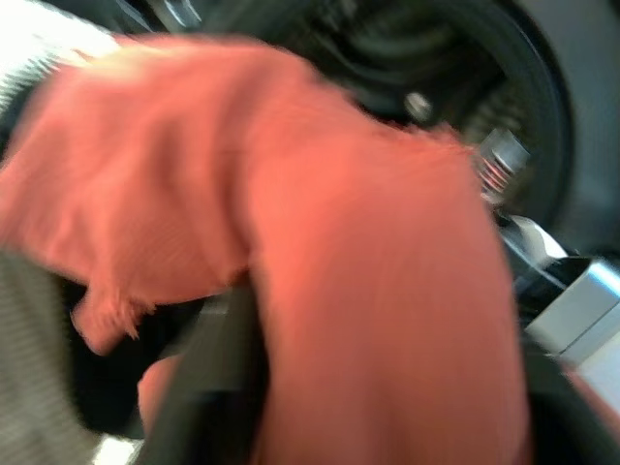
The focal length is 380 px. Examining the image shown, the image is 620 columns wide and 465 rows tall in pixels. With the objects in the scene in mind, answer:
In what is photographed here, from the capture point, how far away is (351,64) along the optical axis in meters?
0.360

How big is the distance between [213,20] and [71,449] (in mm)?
339

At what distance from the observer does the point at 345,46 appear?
34.7cm

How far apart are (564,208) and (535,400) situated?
276 mm

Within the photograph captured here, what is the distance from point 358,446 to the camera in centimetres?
7.2

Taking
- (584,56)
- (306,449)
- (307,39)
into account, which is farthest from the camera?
(307,39)

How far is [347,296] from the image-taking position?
0.080m

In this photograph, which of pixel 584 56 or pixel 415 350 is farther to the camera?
pixel 584 56

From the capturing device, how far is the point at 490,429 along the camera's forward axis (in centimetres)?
7.3

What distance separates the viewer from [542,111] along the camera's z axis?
0.274 m

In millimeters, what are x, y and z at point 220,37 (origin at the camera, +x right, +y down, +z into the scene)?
(-78, -178, 339)

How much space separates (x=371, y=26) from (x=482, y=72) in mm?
98

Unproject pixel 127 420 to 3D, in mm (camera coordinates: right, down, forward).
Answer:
(-110, 113, 229)

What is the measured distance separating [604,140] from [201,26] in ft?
1.102

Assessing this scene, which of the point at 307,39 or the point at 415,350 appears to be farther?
the point at 307,39

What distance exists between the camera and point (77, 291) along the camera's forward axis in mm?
249

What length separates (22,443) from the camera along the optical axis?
198mm

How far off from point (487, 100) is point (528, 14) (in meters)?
0.065

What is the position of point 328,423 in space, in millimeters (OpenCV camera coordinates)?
(4, 37, 74)

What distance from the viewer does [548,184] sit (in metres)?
0.294

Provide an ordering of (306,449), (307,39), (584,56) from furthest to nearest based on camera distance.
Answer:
(307,39)
(584,56)
(306,449)

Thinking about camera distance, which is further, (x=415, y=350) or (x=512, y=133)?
(x=512, y=133)
